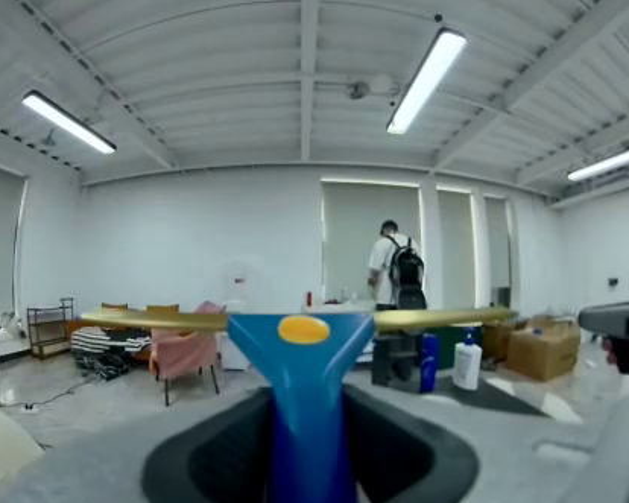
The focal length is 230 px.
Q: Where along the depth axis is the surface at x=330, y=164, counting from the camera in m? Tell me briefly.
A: In this image, the depth of the surface at x=330, y=164 is roughly 3.14 metres.
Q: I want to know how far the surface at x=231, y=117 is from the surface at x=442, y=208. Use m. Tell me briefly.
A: Measured in 3D, the distance from the surface at x=231, y=117 to the surface at x=442, y=208 is 3.09 metres.
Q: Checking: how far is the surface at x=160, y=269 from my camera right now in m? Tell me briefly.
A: The estimated depth of the surface at x=160, y=269 from the camera is 2.67 metres.
